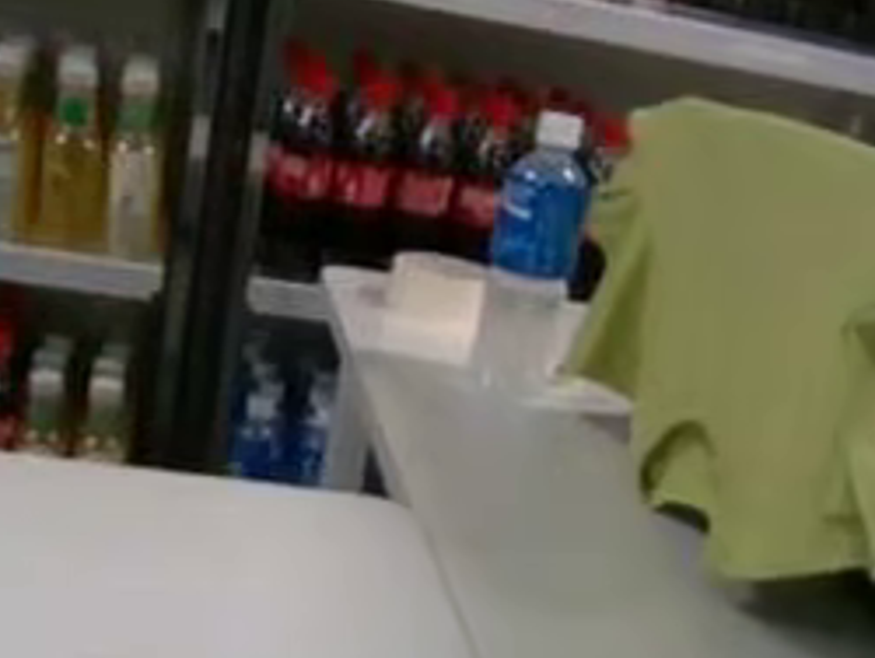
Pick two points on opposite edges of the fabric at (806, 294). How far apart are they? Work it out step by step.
Physical size ≈ 20.8 cm
Endpoints: (750, 577), (838, 138)
Size in the image = √((838 - 750)² + (577 - 138)²) = 448 px
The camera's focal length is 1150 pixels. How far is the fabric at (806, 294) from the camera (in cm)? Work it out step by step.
Depth = focal length · physical size / size in the image = 1150 · 20.8 / 448 = 53.4 cm
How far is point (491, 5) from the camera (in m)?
1.215
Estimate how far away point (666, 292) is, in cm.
73.4
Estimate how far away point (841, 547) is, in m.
0.479
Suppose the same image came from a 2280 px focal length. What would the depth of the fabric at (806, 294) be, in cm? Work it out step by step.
Depth = focal length · physical size / size in the image = 2280 · 20.8 / 448 = 105.9 cm
